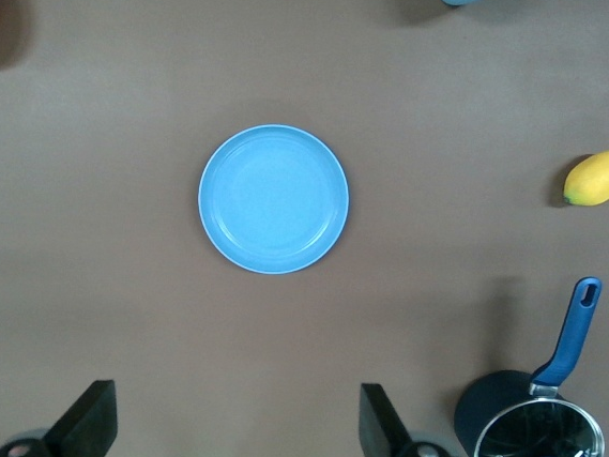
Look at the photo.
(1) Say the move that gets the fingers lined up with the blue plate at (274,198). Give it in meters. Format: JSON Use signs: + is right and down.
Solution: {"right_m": 0.022, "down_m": -0.072}
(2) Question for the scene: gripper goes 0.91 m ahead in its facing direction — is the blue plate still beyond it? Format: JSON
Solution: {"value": false}
